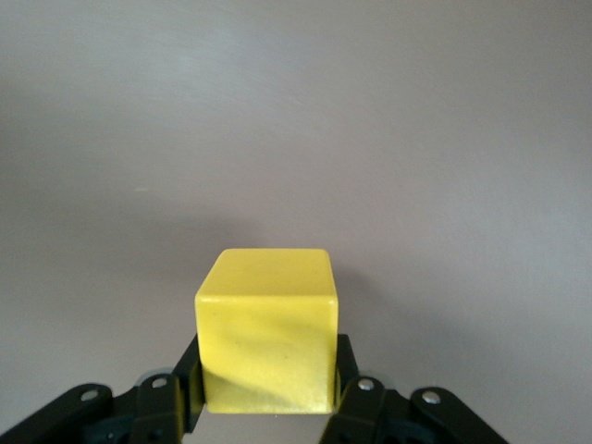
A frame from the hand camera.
**Question:** What depth would a depth sensor at the camera report for the yellow block at (x=266, y=327)? I need it in inches. Answer in a sentence.
**Answer:** The estimated depth of the yellow block at (x=266, y=327) from the camera is 4.9 inches.

**Question:** How far is the spot at pixel (x=29, y=292) from where the picture was taken? I need it in inches. Answer in a sentence.
**Answer:** Measured from the camera, the spot at pixel (x=29, y=292) is 9.5 inches away.

**Question:** Tell me the distance from the camera to the spot at pixel (x=567, y=298). I need it in inches. Answer in a sentence.
**Answer:** Looking through the camera, the spot at pixel (x=567, y=298) is about 9.1 inches away.

**Question:** Please determine how far apart the yellow block at (x=266, y=327) and the spot at pixel (x=242, y=385) are. I need it in inches. Answer in a sentence.
**Answer:** The 3D distance between the yellow block at (x=266, y=327) and the spot at pixel (x=242, y=385) comes to 1.0 inches.

**Question:** Depth-wise, the spot at pixel (x=242, y=385) or the spot at pixel (x=49, y=30): which comes first? Answer in a sentence.
**Answer:** Measured from the camera, the closer of the spot at pixel (x=242, y=385) and the spot at pixel (x=49, y=30) is the spot at pixel (x=242, y=385).

**Question:** Estimate the camera's range to the spot at pixel (x=316, y=47). I need it in inches. Answer in a sentence.
**Answer:** Seen from the camera, the spot at pixel (x=316, y=47) lies at a depth of 8.5 inches.

**Question:** Which one is more in the foreground, the spot at pixel (x=255, y=348) or the spot at pixel (x=194, y=240)? Answer in a sentence.
**Answer:** Between the spot at pixel (x=255, y=348) and the spot at pixel (x=194, y=240), the one closer to the camera is the spot at pixel (x=255, y=348).

